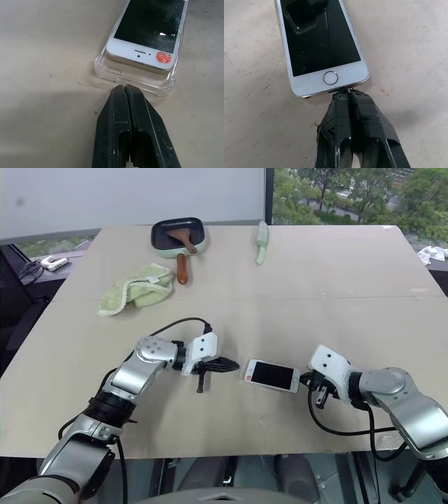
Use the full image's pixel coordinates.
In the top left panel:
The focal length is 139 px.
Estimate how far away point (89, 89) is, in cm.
10.7
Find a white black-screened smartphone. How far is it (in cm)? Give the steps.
Position in the image: (149, 29)
Endpoints: (116, 24), (181, 36)
Size in pixels = sqrt((181 - 116)**2 + (36 - 24)**2) = 66 px
True size ~ 5.5 cm
Depth = focal length * true size / size in pixels = 139 * 5.5 / 66 = 11.6 cm
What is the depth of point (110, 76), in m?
0.109
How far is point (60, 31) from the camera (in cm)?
13.1
